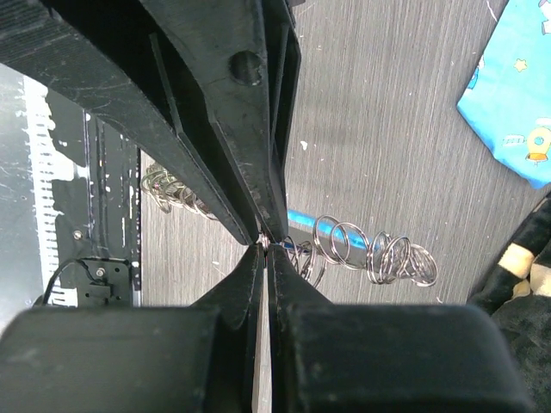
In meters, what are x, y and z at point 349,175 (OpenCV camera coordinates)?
(0.095, -0.042, 0.404)

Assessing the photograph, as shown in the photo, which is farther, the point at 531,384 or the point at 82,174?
the point at 82,174

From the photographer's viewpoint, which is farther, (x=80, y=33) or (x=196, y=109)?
(x=196, y=109)

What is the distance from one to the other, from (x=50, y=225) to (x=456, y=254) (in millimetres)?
517

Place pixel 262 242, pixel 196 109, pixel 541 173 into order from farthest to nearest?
pixel 541 173
pixel 262 242
pixel 196 109

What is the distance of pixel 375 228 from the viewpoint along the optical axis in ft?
1.382

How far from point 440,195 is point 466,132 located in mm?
79

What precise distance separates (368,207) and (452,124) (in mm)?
134

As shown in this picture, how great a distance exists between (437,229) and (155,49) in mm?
413

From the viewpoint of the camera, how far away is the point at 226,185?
4.80 inches

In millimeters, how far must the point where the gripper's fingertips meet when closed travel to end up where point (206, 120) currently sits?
64

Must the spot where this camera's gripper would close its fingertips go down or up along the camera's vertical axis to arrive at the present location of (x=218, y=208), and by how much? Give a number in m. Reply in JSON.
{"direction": "up", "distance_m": 0.018}

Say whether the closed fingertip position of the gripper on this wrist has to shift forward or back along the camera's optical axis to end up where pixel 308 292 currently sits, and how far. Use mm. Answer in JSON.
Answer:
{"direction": "back", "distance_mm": 59}

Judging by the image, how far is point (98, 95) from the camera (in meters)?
0.080

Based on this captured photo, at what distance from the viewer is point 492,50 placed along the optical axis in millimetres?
356

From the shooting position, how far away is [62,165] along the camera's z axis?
0.402m

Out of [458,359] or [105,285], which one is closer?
[458,359]

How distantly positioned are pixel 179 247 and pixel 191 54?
381 millimetres

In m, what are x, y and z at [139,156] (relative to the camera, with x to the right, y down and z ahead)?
(-0.156, -0.065, 0.402)

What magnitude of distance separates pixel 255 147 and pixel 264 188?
0.018 metres

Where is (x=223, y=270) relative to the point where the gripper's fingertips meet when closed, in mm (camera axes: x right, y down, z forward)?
(-59, 60, 289)

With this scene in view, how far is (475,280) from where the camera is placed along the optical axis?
438mm

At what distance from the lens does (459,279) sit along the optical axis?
43.8cm

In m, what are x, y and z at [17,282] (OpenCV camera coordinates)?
(-0.337, 0.096, 0.445)

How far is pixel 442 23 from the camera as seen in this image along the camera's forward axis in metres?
0.360

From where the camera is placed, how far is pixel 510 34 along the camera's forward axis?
0.352 metres

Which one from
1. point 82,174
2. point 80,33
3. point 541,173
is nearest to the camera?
point 80,33
